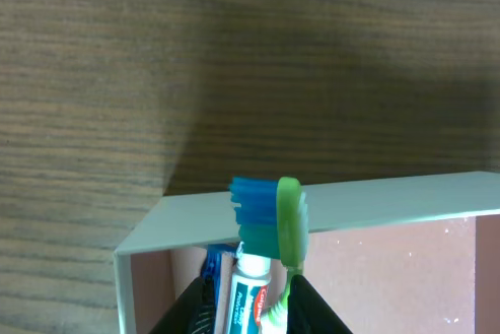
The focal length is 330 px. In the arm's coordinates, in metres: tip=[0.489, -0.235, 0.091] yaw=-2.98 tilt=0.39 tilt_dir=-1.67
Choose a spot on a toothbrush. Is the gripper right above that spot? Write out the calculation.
Toothbrush: pixel (266, 232)
Spot straight below the gripper: (223, 221)
Error right in the picture: about 0.006 m
Error up in the picture: about 0.020 m (measured in the arm's xy plane; from this camera angle, the point appears below the landing spot)
Picture right, in the arm's axes = (cos(yaw), sin(yaw)) = (cos(-2.98), sin(-2.98)) = (-0.987, -0.161)
Picture up, in the arm's axes = (-sin(yaw), cos(yaw)) = (0.161, -0.987)
Move = error right * picture right + error up * picture up = 0.006 * (-0.987, -0.161) + 0.020 * (0.161, -0.987) = (-0.003, -0.021) m
New position = tip + move = (0.489, -0.235) + (-0.003, -0.021) = (0.486, -0.256) m
Distance to move = sqrt((-0.003)^2 + (-0.021)^2) = 0.021 m
Lined up (within 0.02 m)? 0.021 >= 0.02, so no
